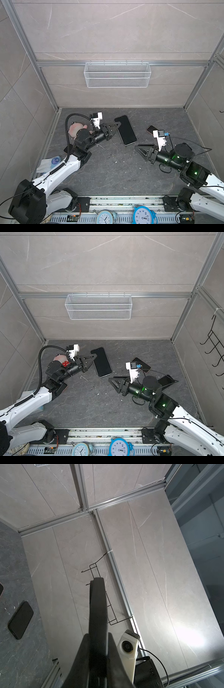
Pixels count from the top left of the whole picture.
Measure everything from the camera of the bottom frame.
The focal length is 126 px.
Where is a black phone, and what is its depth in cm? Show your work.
Location: (20, 620)
Edges: (12, 634), (28, 603)
Apparent size = √((28 - 12)² + (634 - 603)²) = 35 px
Actual size ≈ 14.6 cm
Depth = focal length × actual size / apparent size = 126 × 14.6 / 35 = 52.6 cm
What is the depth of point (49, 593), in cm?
76.1
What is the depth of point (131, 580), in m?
0.751
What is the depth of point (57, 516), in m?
0.767
